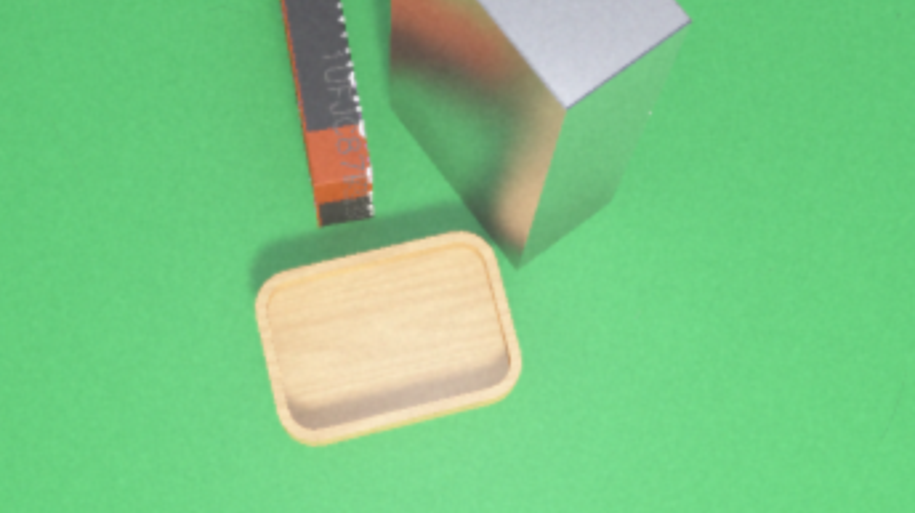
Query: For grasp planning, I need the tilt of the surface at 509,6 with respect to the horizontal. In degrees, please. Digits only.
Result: 1
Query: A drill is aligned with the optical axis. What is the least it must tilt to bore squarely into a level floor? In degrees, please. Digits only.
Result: 14
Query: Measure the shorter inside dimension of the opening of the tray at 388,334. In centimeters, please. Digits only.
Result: 6.3
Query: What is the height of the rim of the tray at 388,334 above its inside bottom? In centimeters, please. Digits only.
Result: 1.1
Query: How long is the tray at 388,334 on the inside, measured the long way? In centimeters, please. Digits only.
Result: 9.2
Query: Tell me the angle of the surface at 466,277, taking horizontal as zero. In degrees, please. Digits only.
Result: 0
